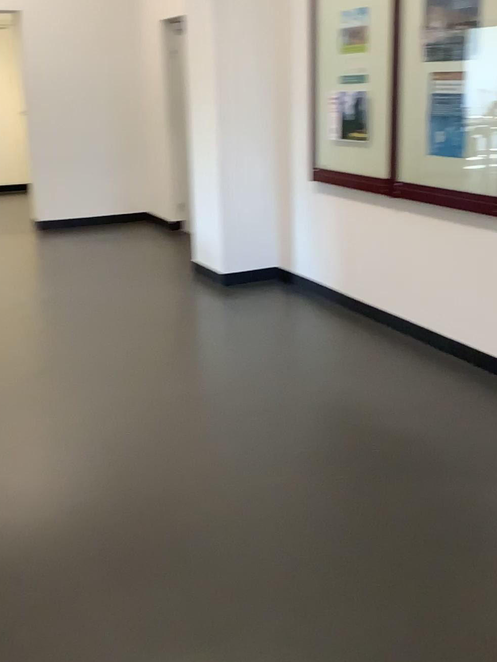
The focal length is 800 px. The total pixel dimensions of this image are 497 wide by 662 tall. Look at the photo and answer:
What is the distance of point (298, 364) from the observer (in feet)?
13.8

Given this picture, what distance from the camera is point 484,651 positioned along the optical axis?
6.91 feet

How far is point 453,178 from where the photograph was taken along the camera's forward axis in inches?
156

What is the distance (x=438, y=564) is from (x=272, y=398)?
143 centimetres

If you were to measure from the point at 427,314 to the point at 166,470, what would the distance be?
1.90 meters

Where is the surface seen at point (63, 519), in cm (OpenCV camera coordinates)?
(-62, 63, 280)

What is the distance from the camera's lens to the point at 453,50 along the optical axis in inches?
149

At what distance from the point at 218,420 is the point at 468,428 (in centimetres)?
107

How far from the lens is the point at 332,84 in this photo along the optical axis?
4.77 meters

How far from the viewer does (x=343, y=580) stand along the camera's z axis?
7.93 feet

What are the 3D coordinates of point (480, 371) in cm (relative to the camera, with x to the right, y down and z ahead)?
(116, 21, 401)

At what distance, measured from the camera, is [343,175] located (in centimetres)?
482

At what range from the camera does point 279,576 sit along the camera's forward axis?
96.4 inches

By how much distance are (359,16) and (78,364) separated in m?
2.48

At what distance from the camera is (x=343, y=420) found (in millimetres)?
3497

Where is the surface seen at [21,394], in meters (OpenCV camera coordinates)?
(-1.07, 0.30, 3.90)
